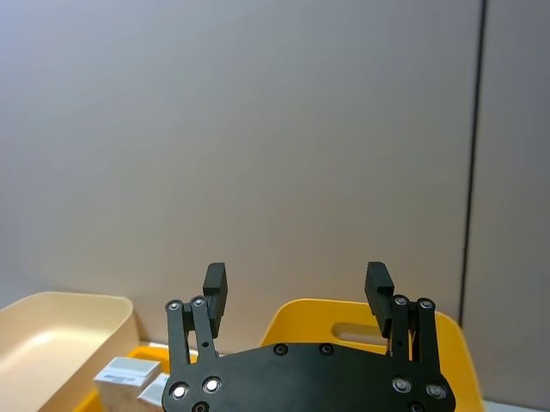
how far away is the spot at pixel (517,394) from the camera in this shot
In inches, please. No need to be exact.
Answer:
15
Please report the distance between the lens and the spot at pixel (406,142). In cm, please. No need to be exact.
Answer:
32
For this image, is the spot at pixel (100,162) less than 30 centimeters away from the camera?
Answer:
no
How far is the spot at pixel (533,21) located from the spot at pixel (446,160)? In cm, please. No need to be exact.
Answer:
12
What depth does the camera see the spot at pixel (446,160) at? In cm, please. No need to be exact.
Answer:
32
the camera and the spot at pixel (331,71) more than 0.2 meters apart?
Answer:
yes
